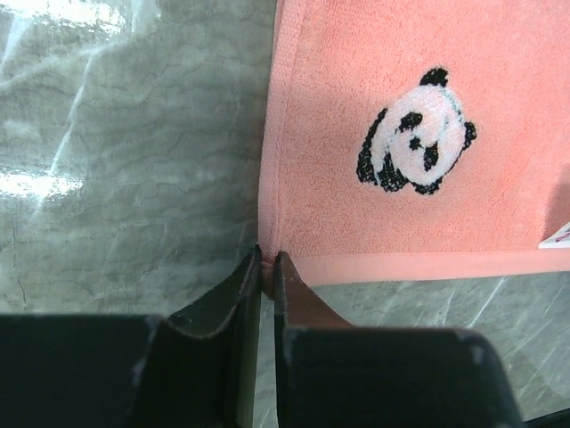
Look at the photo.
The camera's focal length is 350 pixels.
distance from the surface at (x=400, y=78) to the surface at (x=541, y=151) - 11 centimeters
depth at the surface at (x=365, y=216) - 16 centimeters
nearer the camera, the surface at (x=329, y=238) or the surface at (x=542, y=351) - the surface at (x=329, y=238)
